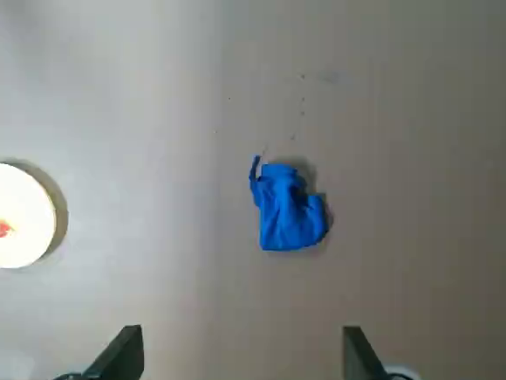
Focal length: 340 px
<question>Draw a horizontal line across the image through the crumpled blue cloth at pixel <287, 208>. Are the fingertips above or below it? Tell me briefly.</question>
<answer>In the image, the fingertips are below the crumpled blue cloth at pixel <287, 208>.</answer>
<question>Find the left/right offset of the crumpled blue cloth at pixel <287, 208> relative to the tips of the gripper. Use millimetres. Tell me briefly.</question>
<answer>About 44 millimetres to the right, I think.</answer>
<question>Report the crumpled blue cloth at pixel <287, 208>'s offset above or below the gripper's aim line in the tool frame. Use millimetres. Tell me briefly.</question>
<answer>The crumpled blue cloth at pixel <287, 208> is 15 millimetres up.</answer>
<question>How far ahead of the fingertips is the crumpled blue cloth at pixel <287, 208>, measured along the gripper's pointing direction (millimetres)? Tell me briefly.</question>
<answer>384 millimetres along the approach axis.</answer>
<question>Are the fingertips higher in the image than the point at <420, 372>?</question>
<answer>Yes.</answer>
